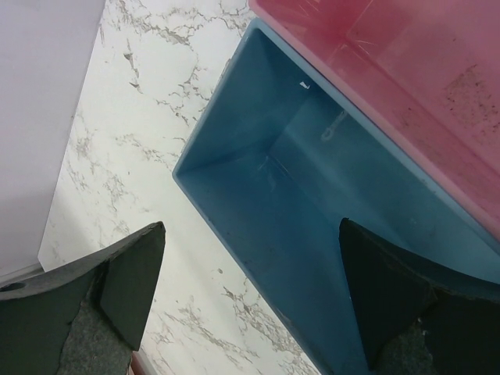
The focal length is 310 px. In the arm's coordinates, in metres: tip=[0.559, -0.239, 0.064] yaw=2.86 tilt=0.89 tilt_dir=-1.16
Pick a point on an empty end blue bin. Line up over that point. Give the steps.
Empty end blue bin: at (312, 196)
Going straight down, the gripper lands at: (251, 226)
Offset right in the picture ≈ 0.010 m
Offset up in the picture ≈ 0.008 m
Picture right, in the arm's axes = (cos(yaw), sin(yaw)) = (cos(2.86), sin(2.86)) = (-0.961, 0.278)
Picture up, in the arm's axes = (-sin(yaw), cos(yaw)) = (-0.278, -0.961)
Move = offset right · picture right + offset up · picture up = 0.010 · (-0.961, 0.278) + 0.008 · (-0.278, -0.961) = (-0.012, -0.005) m
Goal = tip + move = (0.559, -0.239) + (-0.012, -0.005) = (0.547, -0.244) m
Length of the move = √((-0.012)² + (-0.005)²) = 0.013 m
Lined up already (within 0.02 m)? 0.013 < 0.02, so yes
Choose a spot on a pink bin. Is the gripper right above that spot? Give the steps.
Pink bin: at (406, 63)
Going straight down, the gripper lands at: (251, 226)
Offset right in the picture ≈ 0.053 m
Offset up in the picture ≈ 0.075 m
Picture right, in the arm's axes = (cos(yaw), sin(yaw)) = (cos(2.86), sin(2.86)) = (-0.961, 0.278)
Picture up, in the arm's axes = (-sin(yaw), cos(yaw)) = (-0.278, -0.961)
Move = offset right · picture right + offset up · picture up = 0.053 · (-0.961, 0.278) + 0.075 · (-0.278, -0.961) = (-0.072, -0.057) m
Goal = tip + move = (0.559, -0.239) + (-0.072, -0.057) = (0.487, -0.296) m
Length of the move = √((-0.072)² + (-0.057)²) = 0.092 m
Lined up (within 0.02 m)? 0.092 ≥ 0.02, so no
